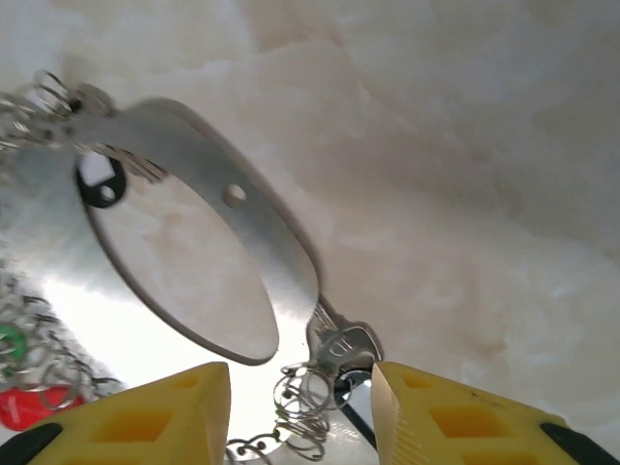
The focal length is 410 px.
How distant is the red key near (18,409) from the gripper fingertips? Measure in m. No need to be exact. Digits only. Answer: 0.18
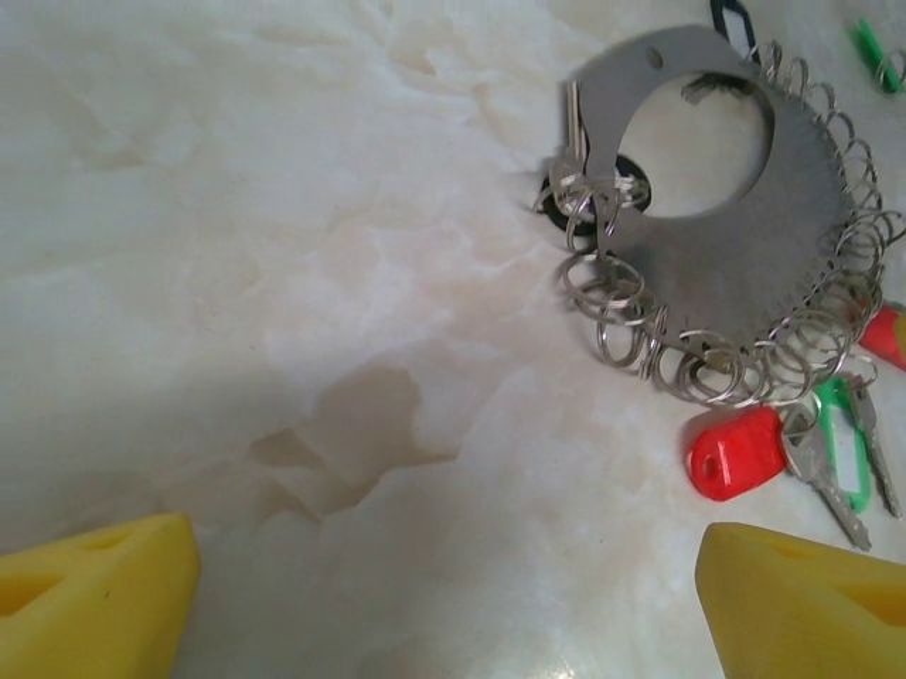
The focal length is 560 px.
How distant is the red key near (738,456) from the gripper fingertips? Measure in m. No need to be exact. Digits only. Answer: 0.11
